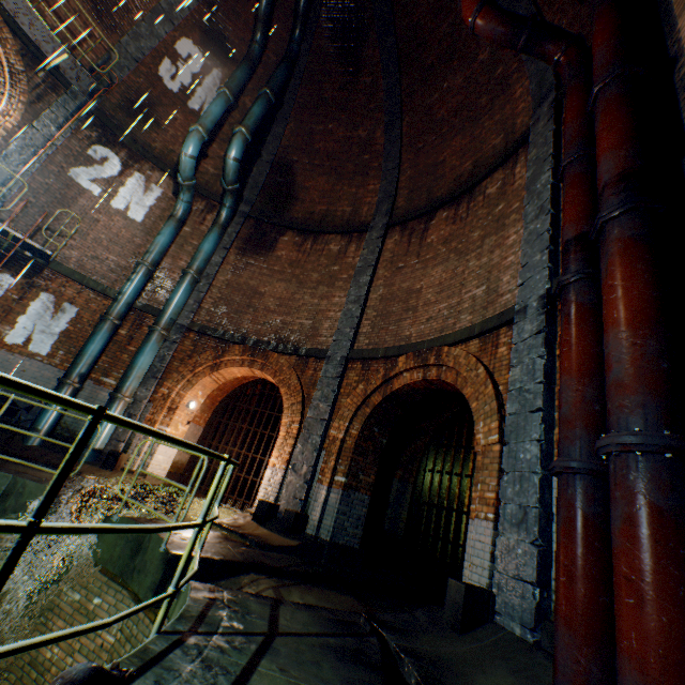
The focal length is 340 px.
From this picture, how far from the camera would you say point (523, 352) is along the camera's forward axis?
504 centimetres

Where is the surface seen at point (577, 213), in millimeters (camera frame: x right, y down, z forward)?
(2878, -1580, 4195)

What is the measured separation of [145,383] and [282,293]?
4975mm

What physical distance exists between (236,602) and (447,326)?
6145mm

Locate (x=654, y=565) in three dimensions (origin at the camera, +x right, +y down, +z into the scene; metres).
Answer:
(1.77, 1.27, 1.94)

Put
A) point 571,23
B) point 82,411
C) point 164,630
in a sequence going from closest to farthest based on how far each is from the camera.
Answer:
point 82,411
point 164,630
point 571,23

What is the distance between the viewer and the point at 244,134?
1095 centimetres

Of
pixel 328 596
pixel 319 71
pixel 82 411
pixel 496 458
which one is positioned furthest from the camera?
pixel 319 71

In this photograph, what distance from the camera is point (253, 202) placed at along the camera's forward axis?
13117 millimetres

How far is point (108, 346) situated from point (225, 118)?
31.7 ft

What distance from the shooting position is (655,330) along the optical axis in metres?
2.52

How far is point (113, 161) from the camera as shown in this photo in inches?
440

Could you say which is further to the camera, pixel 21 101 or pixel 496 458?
pixel 21 101

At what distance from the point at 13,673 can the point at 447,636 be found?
6522mm

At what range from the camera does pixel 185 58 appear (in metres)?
12.3

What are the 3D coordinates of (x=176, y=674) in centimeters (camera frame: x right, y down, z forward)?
(-98, 195, 201)

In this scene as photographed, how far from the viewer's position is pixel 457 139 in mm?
10773

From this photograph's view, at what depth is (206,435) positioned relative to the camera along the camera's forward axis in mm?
12656

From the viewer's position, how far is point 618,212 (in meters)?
3.10

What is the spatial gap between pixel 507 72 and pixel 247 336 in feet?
34.7

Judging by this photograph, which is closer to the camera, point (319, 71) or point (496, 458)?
point (496, 458)

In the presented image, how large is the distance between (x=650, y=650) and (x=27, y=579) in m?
8.14

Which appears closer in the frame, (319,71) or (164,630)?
(164,630)
